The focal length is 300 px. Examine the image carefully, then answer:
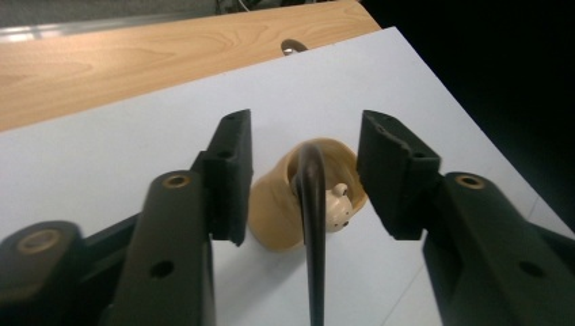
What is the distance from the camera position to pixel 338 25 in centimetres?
51.1

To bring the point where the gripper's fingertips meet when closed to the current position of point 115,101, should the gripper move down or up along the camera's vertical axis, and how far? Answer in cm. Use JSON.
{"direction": "up", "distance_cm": 5.4}

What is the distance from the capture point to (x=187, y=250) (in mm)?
57

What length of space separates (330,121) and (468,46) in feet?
2.742

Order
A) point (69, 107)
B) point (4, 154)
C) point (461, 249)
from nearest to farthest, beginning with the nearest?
point (461, 249) < point (4, 154) < point (69, 107)

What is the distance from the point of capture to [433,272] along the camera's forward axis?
7.9 cm

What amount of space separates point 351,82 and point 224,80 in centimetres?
19.0

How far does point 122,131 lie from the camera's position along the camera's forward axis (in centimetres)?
24.7

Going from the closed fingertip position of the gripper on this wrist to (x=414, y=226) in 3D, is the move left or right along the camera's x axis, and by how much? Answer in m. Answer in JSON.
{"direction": "right", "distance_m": 0.034}

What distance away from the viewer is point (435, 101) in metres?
0.499

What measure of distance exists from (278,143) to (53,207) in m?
0.196

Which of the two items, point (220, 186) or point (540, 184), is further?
point (540, 184)

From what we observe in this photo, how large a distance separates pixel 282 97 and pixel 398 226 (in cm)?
27.5

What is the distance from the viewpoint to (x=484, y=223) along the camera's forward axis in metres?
0.064

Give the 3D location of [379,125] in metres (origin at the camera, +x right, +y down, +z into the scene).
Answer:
(0.032, -0.013, 0.102)

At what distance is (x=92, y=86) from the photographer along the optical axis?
273mm

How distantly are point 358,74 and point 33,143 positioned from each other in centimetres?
38.3

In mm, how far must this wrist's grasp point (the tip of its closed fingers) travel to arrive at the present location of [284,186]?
98

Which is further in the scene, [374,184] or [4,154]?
[4,154]

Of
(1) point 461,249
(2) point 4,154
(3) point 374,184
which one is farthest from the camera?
(2) point 4,154

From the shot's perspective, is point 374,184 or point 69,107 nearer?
point 374,184

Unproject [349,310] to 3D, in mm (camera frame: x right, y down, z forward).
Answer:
(55, 132, 263)

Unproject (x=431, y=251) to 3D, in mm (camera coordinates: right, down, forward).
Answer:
(40, 25, 81)

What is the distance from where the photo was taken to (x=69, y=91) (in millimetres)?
261

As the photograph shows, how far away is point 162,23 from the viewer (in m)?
0.343

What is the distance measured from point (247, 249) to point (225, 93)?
163 millimetres

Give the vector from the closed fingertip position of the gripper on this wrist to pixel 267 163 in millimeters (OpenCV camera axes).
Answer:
(-24, 5, 188)
